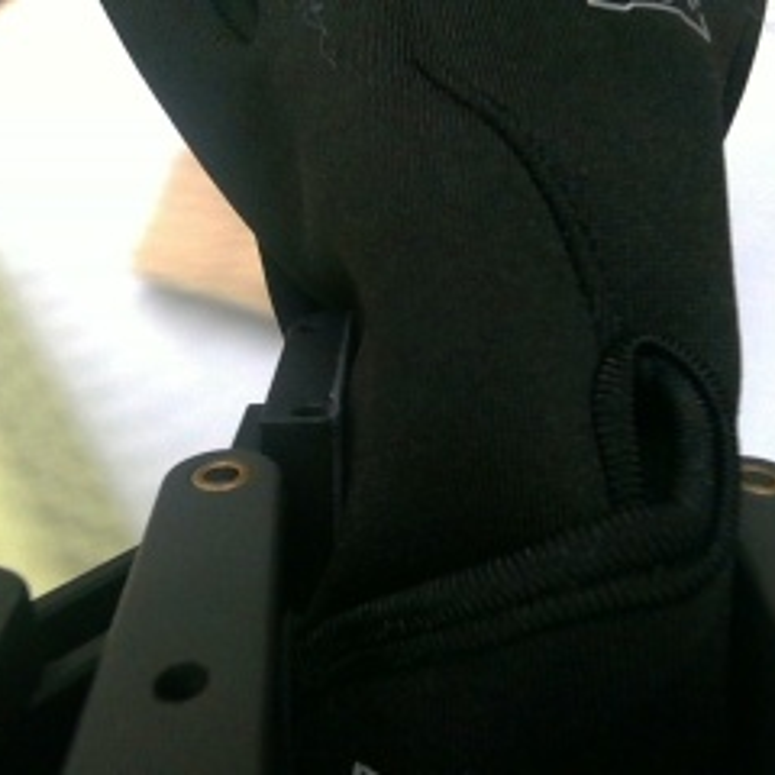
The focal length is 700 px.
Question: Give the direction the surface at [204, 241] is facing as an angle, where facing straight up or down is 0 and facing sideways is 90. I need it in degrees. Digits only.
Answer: 12

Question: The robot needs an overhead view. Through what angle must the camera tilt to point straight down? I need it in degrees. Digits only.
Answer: 22

